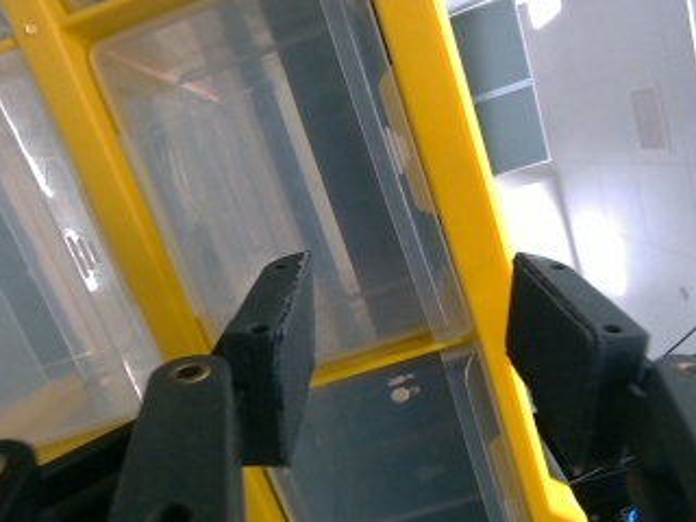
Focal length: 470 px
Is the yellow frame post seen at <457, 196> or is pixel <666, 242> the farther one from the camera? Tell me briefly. Pixel <666, 242> is further away.
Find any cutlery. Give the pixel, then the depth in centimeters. I can't see the cutlery here.
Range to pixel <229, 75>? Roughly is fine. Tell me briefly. Roughly 14 centimeters.
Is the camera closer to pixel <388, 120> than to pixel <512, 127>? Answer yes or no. yes
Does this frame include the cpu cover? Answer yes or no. no
